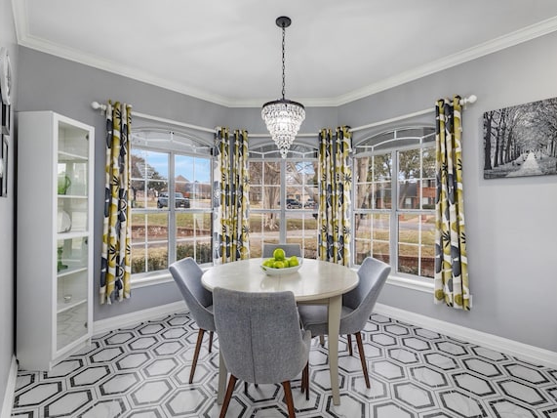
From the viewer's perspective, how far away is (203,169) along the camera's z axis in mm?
4098

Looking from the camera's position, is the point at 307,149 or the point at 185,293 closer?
the point at 185,293

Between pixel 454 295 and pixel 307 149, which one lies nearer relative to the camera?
pixel 454 295

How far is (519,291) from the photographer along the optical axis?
2.58 meters

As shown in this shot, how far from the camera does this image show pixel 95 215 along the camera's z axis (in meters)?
3.09

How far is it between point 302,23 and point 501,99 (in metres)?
1.86

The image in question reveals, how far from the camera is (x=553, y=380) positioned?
2.21 m

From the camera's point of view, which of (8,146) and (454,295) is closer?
(8,146)

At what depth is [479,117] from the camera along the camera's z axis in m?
2.80

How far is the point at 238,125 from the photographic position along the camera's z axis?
4185 millimetres

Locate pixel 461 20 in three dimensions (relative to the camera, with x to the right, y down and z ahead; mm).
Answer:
(1453, -1486, 2395)

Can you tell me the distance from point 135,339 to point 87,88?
2.50 m

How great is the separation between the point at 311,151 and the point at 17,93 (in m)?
3.16

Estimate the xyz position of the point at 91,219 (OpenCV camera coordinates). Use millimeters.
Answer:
(-1694, 93, 2789)

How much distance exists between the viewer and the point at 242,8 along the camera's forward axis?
2.26 metres

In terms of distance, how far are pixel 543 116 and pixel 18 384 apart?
4.44 m

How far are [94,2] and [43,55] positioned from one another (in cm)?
97

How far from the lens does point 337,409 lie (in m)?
1.93

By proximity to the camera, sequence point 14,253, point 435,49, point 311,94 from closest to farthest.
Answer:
point 14,253 → point 435,49 → point 311,94

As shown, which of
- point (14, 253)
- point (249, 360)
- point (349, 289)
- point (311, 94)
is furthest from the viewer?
point (311, 94)

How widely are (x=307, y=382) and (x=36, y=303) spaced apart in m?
2.11

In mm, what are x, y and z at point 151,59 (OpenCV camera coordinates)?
(-1265, -1495, 3068)

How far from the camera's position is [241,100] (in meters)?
4.12
